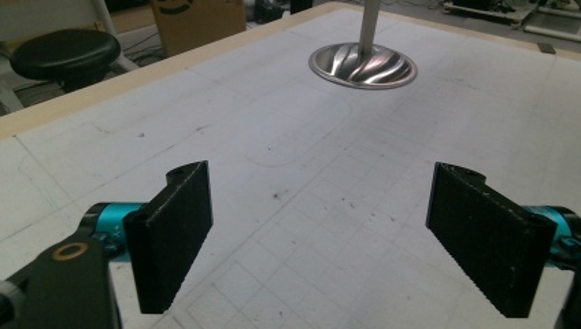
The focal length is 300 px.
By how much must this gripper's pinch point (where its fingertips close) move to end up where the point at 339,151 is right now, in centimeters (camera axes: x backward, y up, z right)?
(-16.5, 1.8, 3.6)

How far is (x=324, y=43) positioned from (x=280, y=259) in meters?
0.406

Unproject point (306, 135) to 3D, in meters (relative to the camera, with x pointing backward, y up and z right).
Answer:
(-0.297, 0.029, 0.017)

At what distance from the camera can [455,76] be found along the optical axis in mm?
412

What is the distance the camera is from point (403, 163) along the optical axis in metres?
0.265

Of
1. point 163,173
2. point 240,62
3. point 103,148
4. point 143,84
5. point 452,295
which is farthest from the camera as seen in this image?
point 240,62

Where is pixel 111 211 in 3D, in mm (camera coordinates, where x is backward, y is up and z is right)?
(-77, -12, -46)

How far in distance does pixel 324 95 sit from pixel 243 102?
98mm

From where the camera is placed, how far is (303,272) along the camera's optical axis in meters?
0.185

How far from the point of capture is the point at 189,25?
1469mm

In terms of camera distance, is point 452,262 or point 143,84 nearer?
point 452,262

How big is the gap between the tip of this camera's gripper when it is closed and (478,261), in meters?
0.056

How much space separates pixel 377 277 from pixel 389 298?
0.014m

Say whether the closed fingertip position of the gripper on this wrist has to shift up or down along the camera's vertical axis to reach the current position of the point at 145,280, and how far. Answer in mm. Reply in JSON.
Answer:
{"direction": "down", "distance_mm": 20}

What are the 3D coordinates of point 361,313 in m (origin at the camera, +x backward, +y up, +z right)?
(-0.167, -0.084, 0.041)

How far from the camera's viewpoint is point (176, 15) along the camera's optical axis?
56.48 inches

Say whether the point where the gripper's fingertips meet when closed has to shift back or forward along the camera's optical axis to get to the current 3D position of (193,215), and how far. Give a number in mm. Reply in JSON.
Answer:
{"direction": "back", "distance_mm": 24}

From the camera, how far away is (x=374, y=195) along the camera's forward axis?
236mm

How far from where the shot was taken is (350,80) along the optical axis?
379 mm

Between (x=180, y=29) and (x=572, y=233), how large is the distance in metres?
1.680

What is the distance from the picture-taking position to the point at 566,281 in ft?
0.601

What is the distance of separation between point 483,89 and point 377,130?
18.9 centimetres

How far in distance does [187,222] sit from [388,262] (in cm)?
15.0

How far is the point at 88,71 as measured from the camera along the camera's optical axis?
92.5 cm

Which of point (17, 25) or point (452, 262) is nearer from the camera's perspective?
point (452, 262)

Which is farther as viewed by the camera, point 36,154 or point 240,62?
point 240,62

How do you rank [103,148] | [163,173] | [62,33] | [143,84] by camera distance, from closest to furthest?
[163,173] → [103,148] → [143,84] → [62,33]
